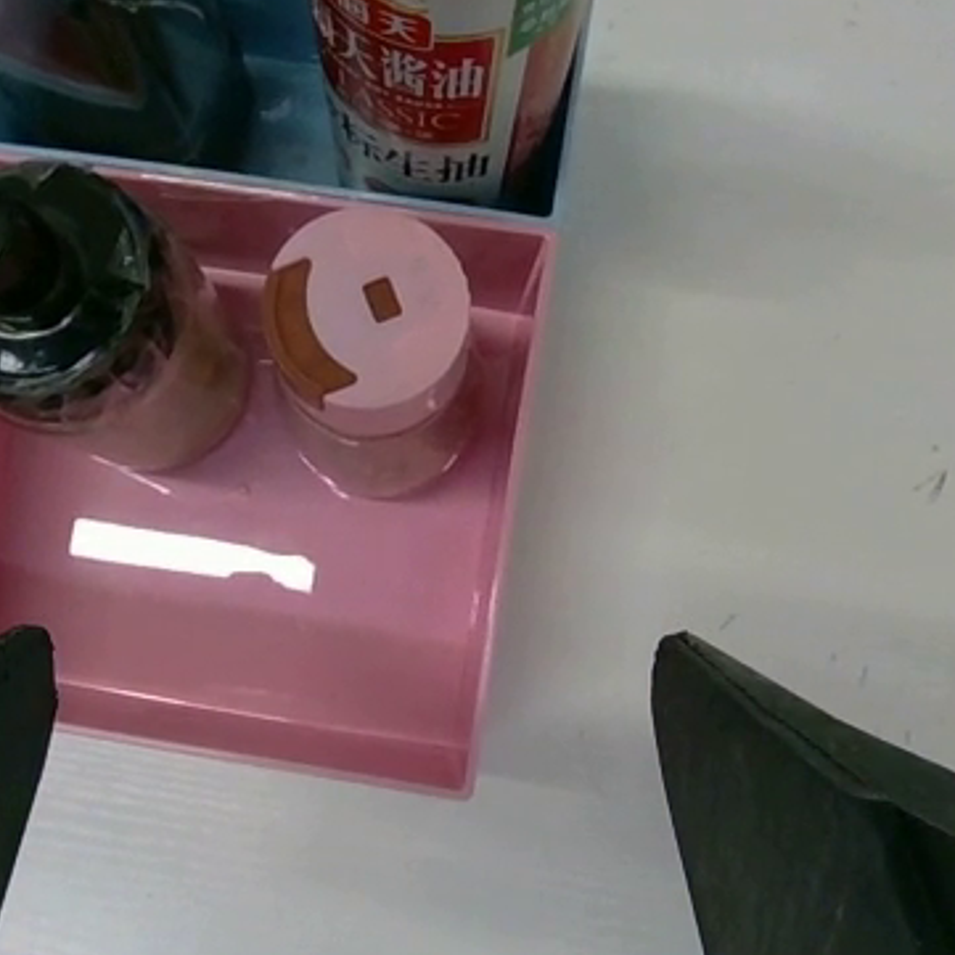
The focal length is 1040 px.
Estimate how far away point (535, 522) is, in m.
0.338
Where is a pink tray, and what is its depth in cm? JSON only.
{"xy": [239, 609], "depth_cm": 33.5}
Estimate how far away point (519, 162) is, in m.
0.274
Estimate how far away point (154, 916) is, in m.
0.330
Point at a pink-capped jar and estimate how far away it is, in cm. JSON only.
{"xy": [369, 292], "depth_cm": 23.1}
